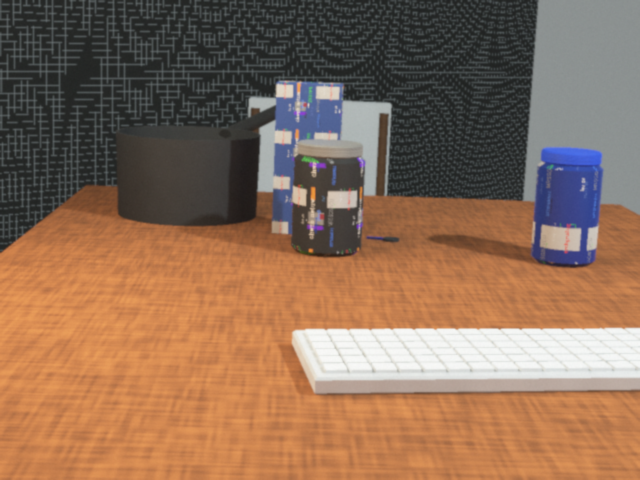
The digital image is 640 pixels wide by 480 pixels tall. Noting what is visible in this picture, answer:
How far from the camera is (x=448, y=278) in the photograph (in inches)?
48.30

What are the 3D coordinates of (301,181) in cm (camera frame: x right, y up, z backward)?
(-2.2, 6.9, -130.4)

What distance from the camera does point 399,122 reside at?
5.735m

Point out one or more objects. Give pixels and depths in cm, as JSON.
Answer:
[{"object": "pot", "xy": [190, 173], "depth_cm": 145.9}, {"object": "keyboard", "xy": [468, 360], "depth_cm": 86.5}]

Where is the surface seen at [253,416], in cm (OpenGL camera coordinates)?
(-4.6, -12.3, -77.1)

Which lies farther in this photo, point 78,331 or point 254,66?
point 254,66

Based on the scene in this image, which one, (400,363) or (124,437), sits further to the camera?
(400,363)

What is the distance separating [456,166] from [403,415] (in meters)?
5.405

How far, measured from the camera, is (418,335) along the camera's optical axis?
93.8 cm

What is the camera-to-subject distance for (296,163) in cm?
131.1

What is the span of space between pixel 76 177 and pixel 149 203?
3076 mm

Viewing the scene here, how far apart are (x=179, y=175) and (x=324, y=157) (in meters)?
0.255

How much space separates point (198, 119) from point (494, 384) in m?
4.094

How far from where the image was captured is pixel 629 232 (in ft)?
5.138

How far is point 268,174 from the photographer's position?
10.867 ft

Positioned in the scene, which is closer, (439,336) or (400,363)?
(400,363)

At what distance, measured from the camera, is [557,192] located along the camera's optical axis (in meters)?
1.293

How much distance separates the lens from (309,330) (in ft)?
3.055
